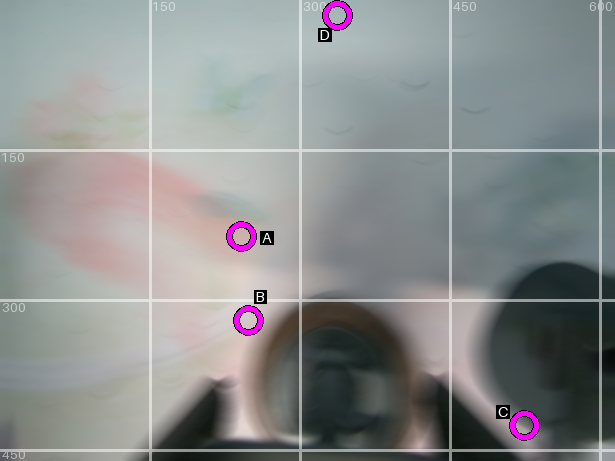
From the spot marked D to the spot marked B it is seventeen centimetres.
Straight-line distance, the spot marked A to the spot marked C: eighteen centimetres.
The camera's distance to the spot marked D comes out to fifteen centimetres.
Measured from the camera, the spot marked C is thirteen centimetres away.
